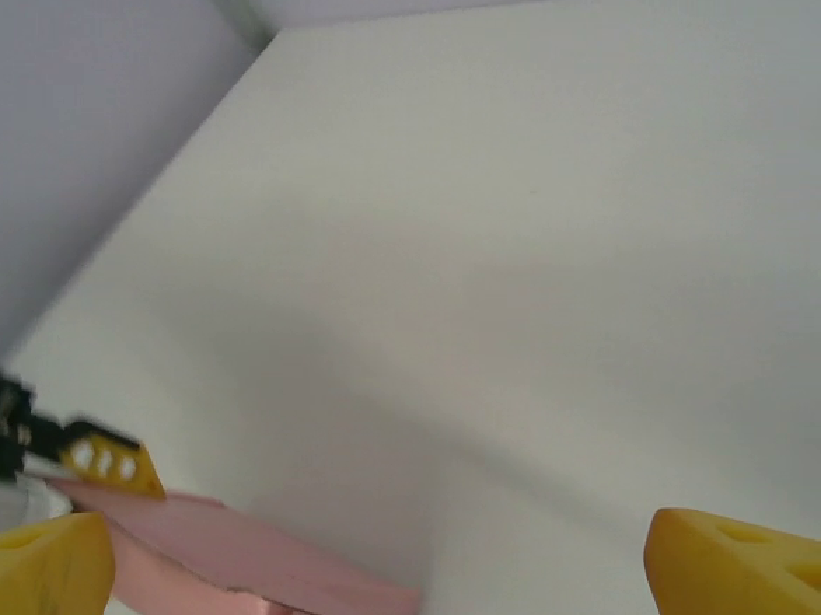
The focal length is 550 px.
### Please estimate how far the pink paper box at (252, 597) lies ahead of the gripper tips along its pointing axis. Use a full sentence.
The approach depth from the fingertips to the pink paper box at (252, 597) is about 5.5 cm.

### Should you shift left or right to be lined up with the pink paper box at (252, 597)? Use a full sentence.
To line up with the pink paper box at (252, 597), the gripper must shift left.

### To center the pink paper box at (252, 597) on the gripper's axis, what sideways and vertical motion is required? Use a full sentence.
In the gripper's own frame, pointing the fingers straight at the pink paper box at (252, 597) calls for a shift of 4.2 cm to the left and 8.6 cm down.

